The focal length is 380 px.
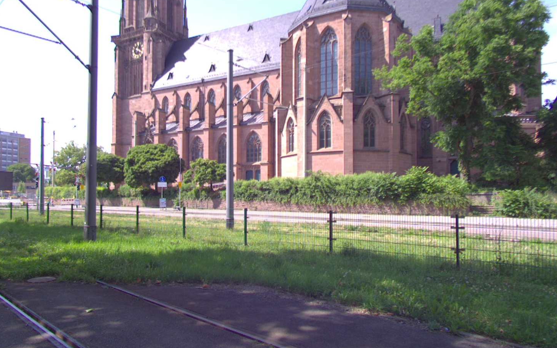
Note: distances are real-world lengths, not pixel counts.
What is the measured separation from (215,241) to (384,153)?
102 ft

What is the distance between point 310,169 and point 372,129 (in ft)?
24.2

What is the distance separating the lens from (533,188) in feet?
101

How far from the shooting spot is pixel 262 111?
60437 millimetres

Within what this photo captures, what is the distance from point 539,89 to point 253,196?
23.9 meters

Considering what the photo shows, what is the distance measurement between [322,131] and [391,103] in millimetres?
7268

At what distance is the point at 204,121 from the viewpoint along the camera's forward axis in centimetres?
5839

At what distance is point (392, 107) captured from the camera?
133 ft

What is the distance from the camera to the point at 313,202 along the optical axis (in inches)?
1335

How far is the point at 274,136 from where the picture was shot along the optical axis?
54.8m

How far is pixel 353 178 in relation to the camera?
32365 mm

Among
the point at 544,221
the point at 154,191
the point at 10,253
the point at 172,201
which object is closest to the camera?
the point at 10,253

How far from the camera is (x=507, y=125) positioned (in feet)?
108

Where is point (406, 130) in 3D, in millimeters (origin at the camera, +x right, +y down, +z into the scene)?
(13695, -4507, 43214)

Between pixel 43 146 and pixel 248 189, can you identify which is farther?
pixel 248 189

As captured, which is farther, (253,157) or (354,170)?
(253,157)

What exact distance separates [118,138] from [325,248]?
71.4 metres

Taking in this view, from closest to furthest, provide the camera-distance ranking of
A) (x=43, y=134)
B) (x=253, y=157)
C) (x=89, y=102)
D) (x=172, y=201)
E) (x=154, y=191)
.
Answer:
1. (x=89, y=102)
2. (x=43, y=134)
3. (x=172, y=201)
4. (x=154, y=191)
5. (x=253, y=157)

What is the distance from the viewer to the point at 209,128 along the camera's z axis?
58.5 metres

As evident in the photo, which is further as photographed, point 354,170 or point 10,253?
point 354,170

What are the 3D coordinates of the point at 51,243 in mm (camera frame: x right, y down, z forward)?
(-6621, 1972, 10450)

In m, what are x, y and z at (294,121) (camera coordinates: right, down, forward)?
(1.62, -5.68, 43.03)

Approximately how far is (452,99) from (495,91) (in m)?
2.92
